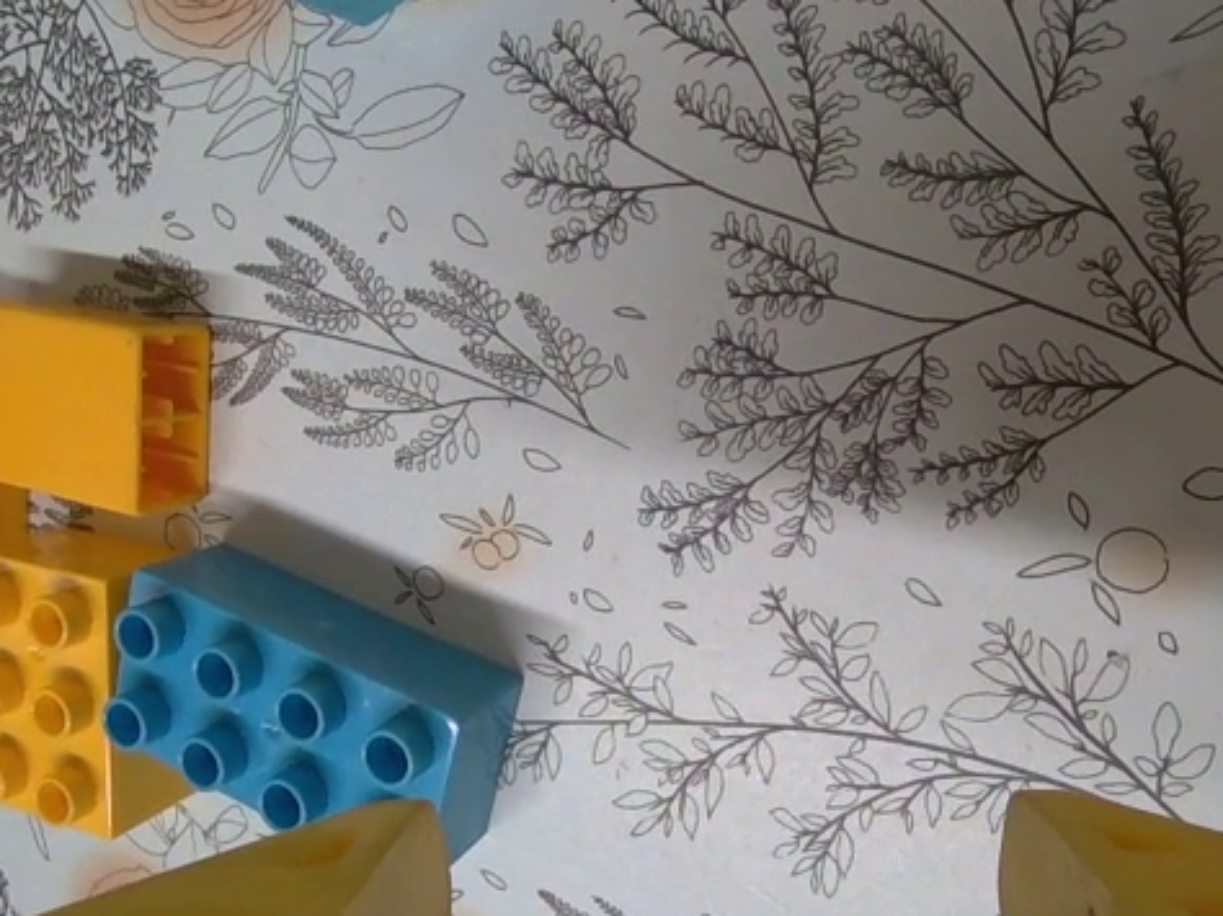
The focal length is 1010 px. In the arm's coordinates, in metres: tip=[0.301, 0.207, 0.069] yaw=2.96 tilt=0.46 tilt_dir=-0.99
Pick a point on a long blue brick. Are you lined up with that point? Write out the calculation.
Long blue brick: pixel (305, 703)
Spot straight below the gripper: (847, 661)
Error right in the image ~ -0.080 m
Error up in the image ~ -0.007 m
Image right, in the arm's axes = (cos(yaw), sin(yaw)) = (cos(2.96), sin(2.96)) = (-0.984, 0.181)
Image up, in the arm's axes = (-sin(yaw), cos(yaw)) = (-0.181, -0.984)
Move = error right * image right + error up * image up = -0.080 * (-0.984, 0.181) + (-0.007) * (-0.181, -0.984) = (0.080, -0.008) m
Target = tip + move = (0.301, 0.207) + (0.080, -0.008) = (0.381, 0.199) m
Distance to move = sqrt(0.080**2 + (-0.008)**2) = 0.080 m
Lined up (within 0.02 m)? 0.080 >= 0.02, so no
